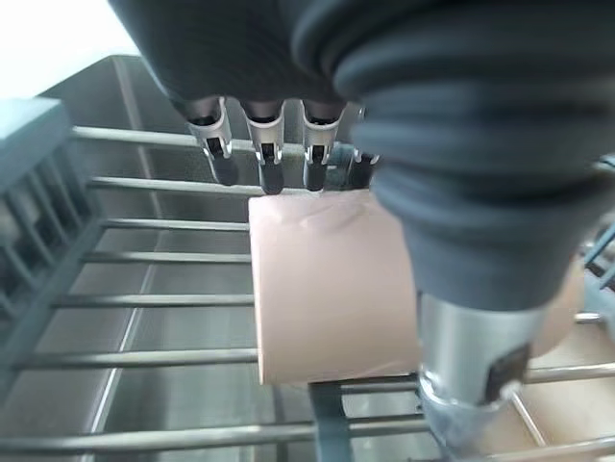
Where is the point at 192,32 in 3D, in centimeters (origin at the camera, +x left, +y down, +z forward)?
(2.6, -4.8, 6.5)

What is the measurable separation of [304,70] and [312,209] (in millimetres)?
54

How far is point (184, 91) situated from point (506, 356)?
10.4 cm

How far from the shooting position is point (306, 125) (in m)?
0.13

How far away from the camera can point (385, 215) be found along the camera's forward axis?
10.3 centimetres

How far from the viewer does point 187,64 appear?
0.07 meters

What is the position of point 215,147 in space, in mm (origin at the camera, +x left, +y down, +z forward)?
(47, -51, 149)

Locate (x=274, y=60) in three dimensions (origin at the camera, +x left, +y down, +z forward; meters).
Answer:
(0.009, -0.045, 0.071)

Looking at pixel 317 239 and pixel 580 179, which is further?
pixel 317 239

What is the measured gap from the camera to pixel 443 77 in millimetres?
42

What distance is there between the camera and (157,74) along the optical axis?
0.08 metres

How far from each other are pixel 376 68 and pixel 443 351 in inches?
2.19

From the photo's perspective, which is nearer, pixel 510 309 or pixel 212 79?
pixel 510 309

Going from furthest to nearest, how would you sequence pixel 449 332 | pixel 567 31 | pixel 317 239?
pixel 317 239 → pixel 449 332 → pixel 567 31

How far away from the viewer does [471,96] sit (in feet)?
0.13

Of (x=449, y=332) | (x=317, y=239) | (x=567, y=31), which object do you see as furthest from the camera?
(x=317, y=239)

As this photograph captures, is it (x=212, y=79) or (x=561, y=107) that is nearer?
(x=561, y=107)

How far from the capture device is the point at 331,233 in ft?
0.33

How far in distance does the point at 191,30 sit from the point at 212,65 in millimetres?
10

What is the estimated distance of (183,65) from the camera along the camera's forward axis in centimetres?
7.5

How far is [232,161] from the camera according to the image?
6.46 inches

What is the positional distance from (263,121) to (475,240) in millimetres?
110
